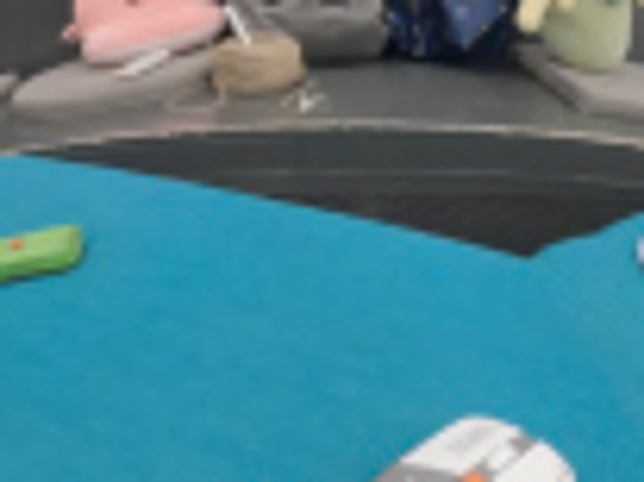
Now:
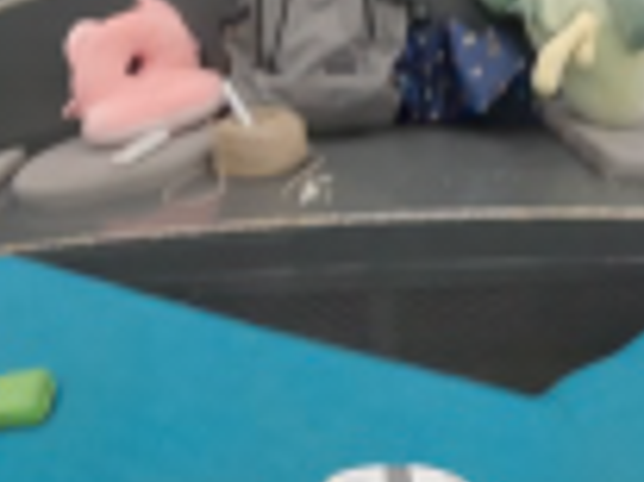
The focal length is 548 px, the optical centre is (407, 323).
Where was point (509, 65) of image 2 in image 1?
[493, 9]
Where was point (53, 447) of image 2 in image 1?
[83, 287]
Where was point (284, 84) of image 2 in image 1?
[281, 13]
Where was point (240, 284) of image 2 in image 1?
[240, 183]
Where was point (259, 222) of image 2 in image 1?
[262, 125]
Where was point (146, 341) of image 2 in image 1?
[168, 207]
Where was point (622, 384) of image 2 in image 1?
[600, 251]
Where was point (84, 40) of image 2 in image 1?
out of view
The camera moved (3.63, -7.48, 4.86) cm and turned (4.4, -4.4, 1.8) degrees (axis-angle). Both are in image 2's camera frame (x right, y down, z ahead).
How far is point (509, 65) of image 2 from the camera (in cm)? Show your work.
In image 1: (493, 9)
Lens distortion: too large to triangulate
Depth ≈ 88.5 cm
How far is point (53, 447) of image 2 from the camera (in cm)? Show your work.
In image 1: (83, 287)
Lens distortion: too large to triangulate
Depth ≈ 30.2 cm
